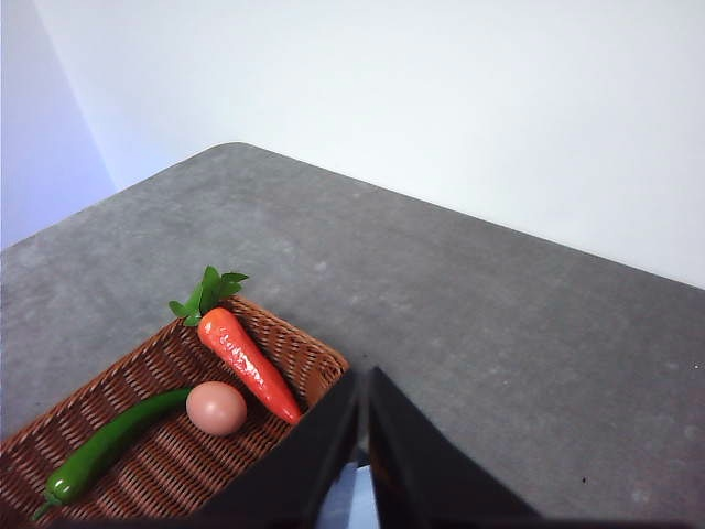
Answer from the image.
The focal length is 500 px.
Input: In this image, which is closer: the spot at pixel (x=99, y=35) or the basket at (x=143, y=462)?
Output: That would be the basket at (x=143, y=462).
Input: Depth to the spot at pixel (x=149, y=334), please.
Output: That's 58.2 cm.
Input: Tell me the distance between the camera and the spot at pixel (x=119, y=19).
Output: 103.5 cm from the camera.
Input: Please give distance of the spot at pixel (x=281, y=256) from the basket at (x=143, y=462).
Output: Close to 32.2 cm.
Input: Which of these two is further from the camera: the spot at pixel (x=106, y=35), the spot at pixel (x=574, y=379)?
Output: The spot at pixel (x=106, y=35) is further.
Input: Which is farther away in this picture, the spot at pixel (x=281, y=256) or the spot at pixel (x=654, y=220)?
Output: The spot at pixel (x=281, y=256) is the more distant one.
Input: what is distance between the spot at pixel (x=149, y=334) and the spot at pixel (x=106, y=35)
Output: roughly 85.0 cm
Input: For the log: distance between the spot at pixel (x=99, y=35) and the spot at pixel (x=574, y=379)?
Output: They're about 119.9 cm apart.
